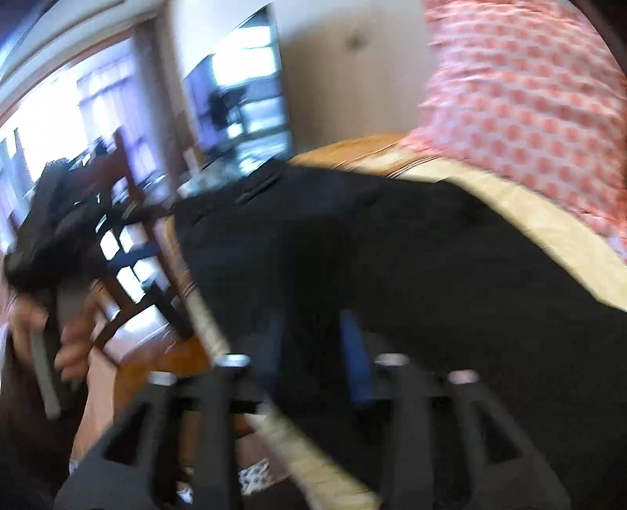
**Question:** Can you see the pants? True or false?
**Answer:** true

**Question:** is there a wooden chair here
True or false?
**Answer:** true

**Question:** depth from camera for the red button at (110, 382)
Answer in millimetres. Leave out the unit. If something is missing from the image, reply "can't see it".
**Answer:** can't see it

